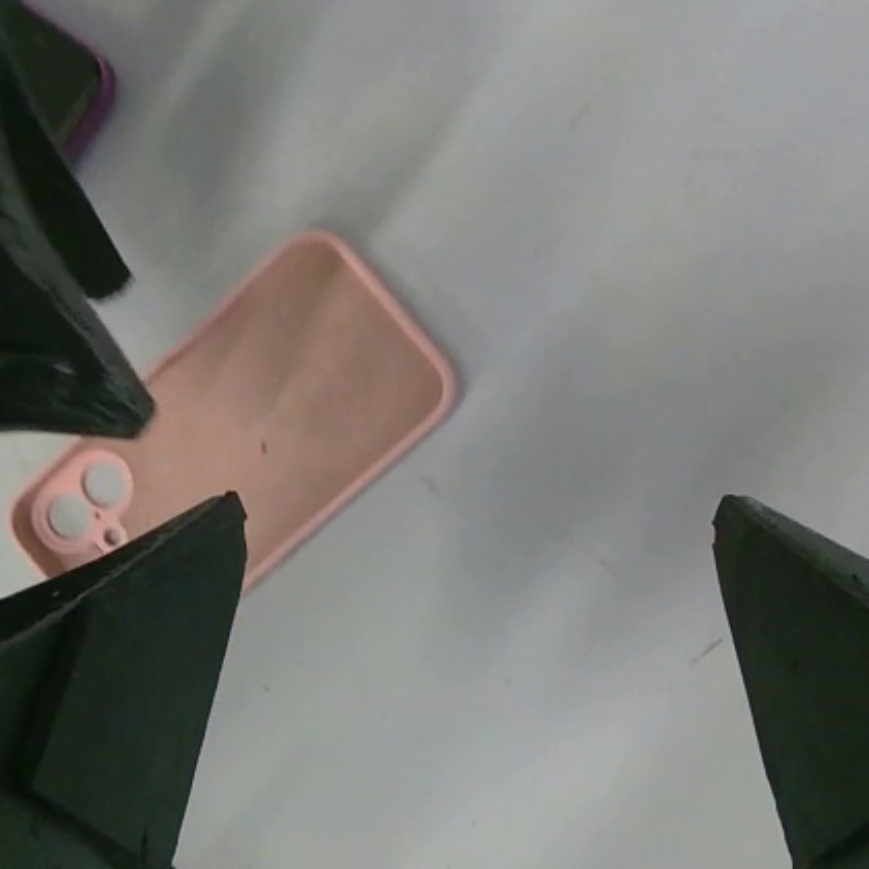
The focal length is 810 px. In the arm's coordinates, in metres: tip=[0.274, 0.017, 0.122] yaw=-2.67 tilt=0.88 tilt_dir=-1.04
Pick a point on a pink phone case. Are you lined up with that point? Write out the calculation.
Pink phone case: at (307, 383)
Where the gripper would land if it went straight down: (511, 468)
Gap right in the image ≈ -0.067 m
Gap up in the image ≈ 0.029 m
Image right, in the arm's axes = (cos(yaw), sin(yaw)) = (cos(-2.67), sin(-2.67)) = (-0.891, -0.454)
Image up, in the arm's axes = (-sin(yaw), cos(yaw)) = (0.454, -0.891)
Move = gap right × image right + gap up × image up = -0.067 × (-0.891, -0.454) + 0.029 × (0.454, -0.891) = (0.073, 0.005) m
New position = tip + move = (0.274, 0.017) + (0.073, 0.005) = (0.347, 0.022) m
Distance to move = √(0.073² + 0.005²) = 0.073 m
Lined up (within 0.02 m)? 0.073 ≥ 0.02, so no
